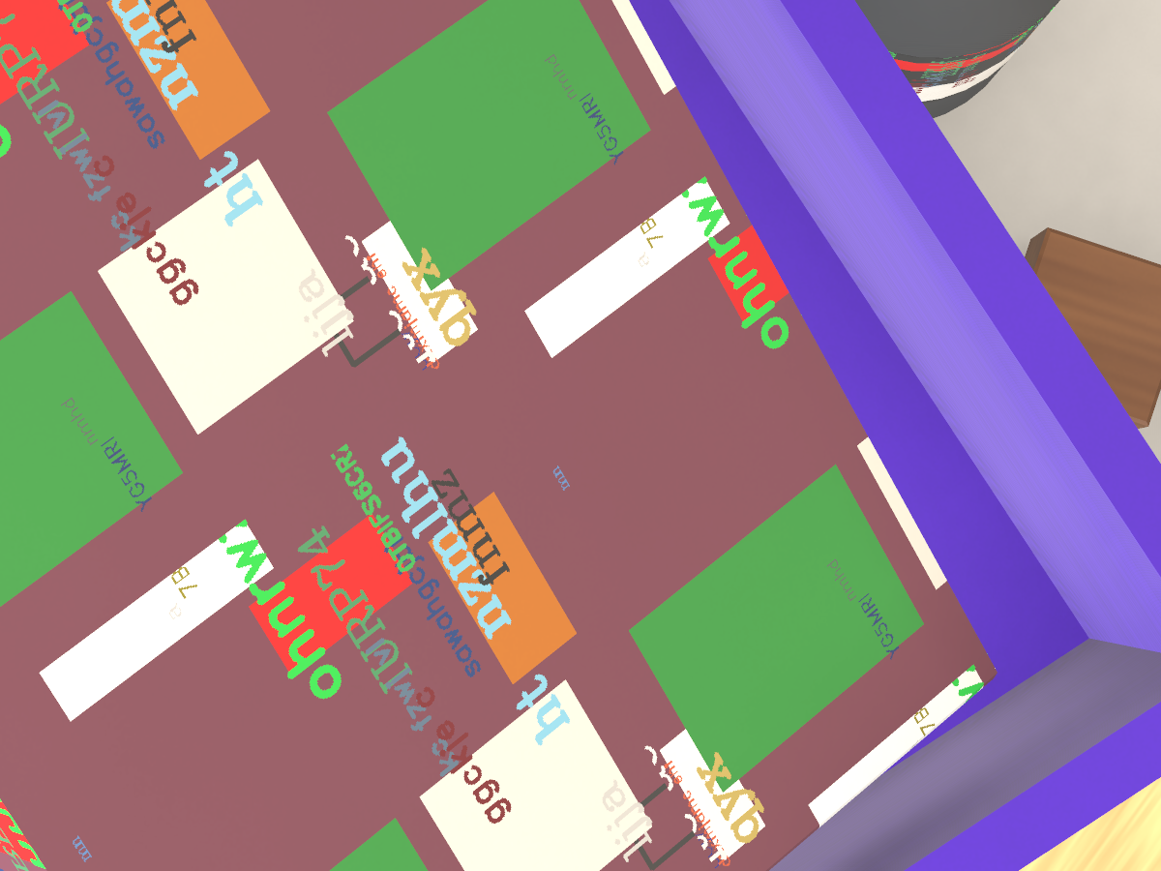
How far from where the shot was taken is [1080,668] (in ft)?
2.50

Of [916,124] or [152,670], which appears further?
[916,124]

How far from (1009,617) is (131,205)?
287 millimetres

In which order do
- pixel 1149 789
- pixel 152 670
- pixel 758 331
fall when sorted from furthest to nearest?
1. pixel 1149 789
2. pixel 758 331
3. pixel 152 670

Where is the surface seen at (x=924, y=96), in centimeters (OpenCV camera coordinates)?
(6.9, -6.8, 75.8)

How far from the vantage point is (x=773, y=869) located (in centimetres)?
76.3

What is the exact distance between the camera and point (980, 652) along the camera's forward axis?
0.66 metres

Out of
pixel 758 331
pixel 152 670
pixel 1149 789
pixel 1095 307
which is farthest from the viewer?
pixel 1149 789

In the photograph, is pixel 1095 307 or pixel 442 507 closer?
pixel 442 507

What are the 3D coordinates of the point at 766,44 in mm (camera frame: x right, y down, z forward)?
(34, -72, 697)

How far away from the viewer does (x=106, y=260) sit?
57.9cm

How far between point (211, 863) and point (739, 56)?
233mm

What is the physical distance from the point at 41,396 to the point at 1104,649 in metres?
0.28

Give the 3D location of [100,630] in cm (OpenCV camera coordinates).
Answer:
(-7.4, 3.0, 58.0)

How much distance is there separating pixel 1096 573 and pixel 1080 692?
0.076 feet

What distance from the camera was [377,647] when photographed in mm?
603

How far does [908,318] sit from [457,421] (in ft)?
0.56

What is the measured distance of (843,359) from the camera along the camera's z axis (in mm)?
808

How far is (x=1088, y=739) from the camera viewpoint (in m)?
0.65

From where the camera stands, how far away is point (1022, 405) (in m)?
0.67

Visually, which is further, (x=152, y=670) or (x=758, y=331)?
(x=758, y=331)

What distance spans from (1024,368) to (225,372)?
0.462 feet

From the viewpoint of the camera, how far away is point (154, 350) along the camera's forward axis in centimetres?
58.3
